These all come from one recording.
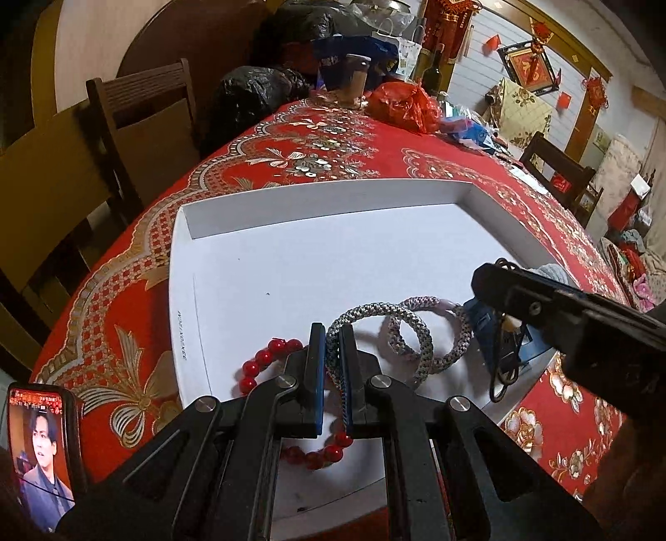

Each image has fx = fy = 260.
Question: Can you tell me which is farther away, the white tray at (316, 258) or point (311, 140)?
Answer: Point (311, 140)

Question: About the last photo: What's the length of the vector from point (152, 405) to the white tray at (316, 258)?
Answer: 151 millimeters

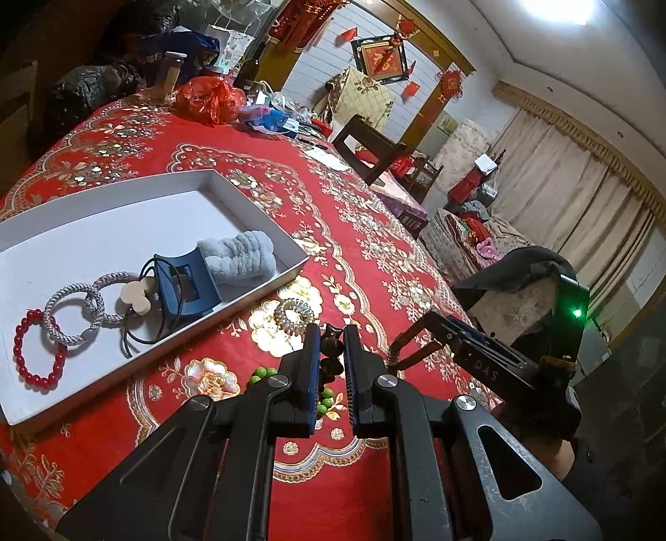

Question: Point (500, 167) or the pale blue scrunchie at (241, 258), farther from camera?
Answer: Point (500, 167)

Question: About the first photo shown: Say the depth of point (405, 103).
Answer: 557 millimeters

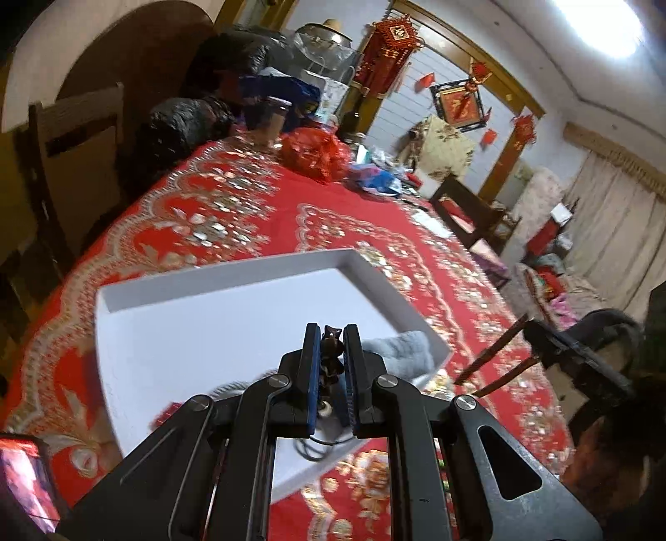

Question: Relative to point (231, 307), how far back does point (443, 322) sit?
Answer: 131 millimeters

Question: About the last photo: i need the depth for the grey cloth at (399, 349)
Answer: 251 millimeters

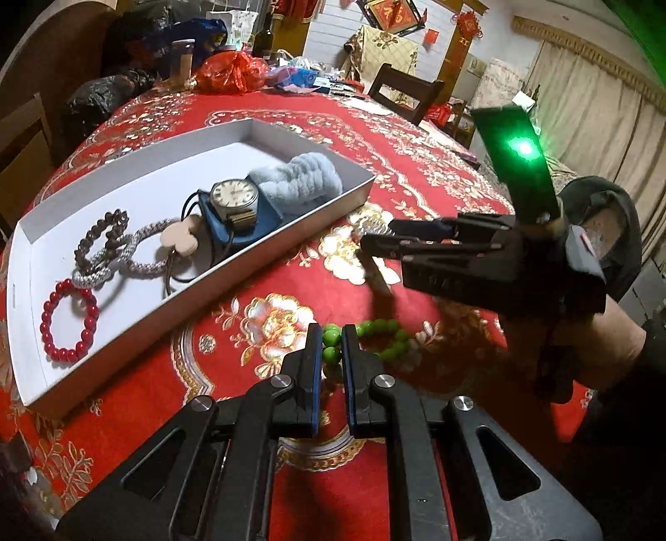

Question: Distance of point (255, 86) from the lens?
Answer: 569 millimeters

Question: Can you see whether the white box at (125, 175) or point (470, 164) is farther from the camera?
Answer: Point (470, 164)

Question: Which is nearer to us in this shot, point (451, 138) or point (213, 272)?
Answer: Point (213, 272)

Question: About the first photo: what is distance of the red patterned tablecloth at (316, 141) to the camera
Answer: 385 millimeters

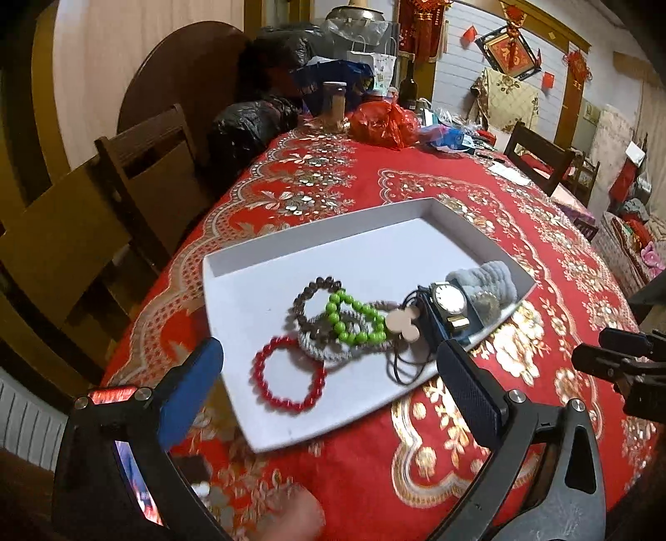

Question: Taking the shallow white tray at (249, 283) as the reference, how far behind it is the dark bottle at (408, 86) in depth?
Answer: 492 millimeters

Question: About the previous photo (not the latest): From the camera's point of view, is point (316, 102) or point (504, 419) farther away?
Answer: Point (316, 102)

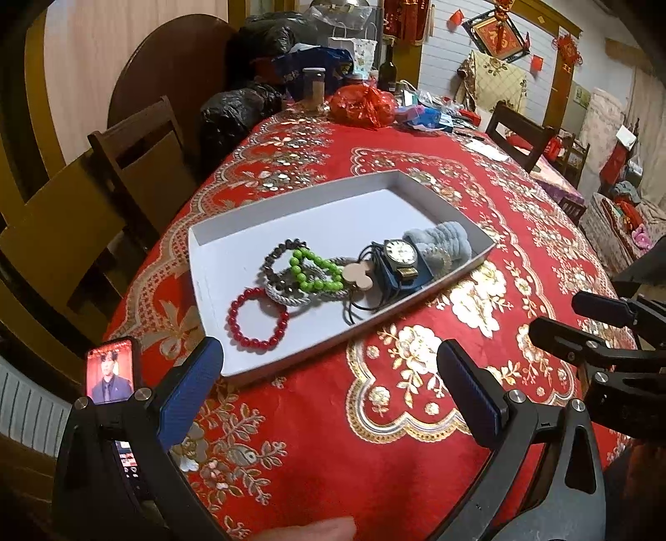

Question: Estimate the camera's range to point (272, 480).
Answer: 145 millimeters

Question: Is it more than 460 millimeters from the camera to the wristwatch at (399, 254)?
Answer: No

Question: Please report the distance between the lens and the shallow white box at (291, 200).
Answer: 345 millimeters

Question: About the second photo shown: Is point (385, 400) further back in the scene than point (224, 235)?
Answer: No

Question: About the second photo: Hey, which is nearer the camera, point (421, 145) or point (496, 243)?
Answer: Point (496, 243)

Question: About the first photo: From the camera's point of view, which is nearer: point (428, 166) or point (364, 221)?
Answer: Point (364, 221)

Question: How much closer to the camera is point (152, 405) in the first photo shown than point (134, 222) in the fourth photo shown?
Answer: 78 millimeters

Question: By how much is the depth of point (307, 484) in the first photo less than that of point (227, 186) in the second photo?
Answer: 239 millimeters

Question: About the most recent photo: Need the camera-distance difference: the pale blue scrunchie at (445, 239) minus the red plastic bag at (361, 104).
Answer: -382 millimeters

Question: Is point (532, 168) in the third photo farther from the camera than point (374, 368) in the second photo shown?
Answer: Yes

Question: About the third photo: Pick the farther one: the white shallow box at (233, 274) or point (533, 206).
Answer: Point (533, 206)

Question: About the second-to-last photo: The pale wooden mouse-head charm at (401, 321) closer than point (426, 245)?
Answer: Yes

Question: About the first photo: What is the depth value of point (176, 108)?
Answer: 546 millimeters

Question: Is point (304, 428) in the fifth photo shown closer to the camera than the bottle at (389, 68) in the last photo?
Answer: Yes

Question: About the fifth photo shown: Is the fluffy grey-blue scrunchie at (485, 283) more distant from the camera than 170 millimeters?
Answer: Yes

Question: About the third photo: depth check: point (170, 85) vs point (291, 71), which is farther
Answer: Point (291, 71)

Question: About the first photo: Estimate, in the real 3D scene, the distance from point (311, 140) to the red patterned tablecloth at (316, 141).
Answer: 7 millimeters

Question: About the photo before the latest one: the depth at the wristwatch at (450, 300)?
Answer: 214 millimeters

